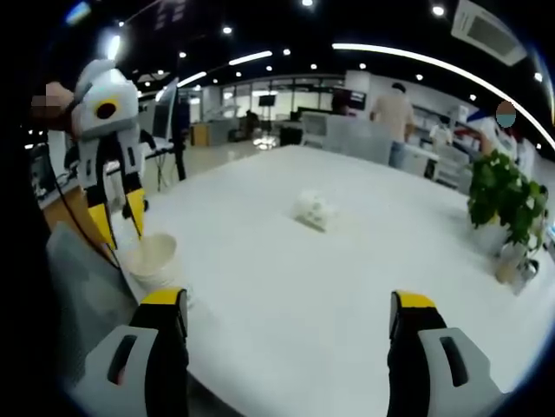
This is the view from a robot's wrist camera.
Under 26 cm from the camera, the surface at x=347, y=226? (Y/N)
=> N
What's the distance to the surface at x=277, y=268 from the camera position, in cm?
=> about 30.4 cm
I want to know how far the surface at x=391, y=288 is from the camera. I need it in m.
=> about 0.260 m
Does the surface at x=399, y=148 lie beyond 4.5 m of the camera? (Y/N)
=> N
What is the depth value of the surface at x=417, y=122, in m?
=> about 3.345 m
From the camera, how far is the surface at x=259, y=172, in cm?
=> about 72.4 cm
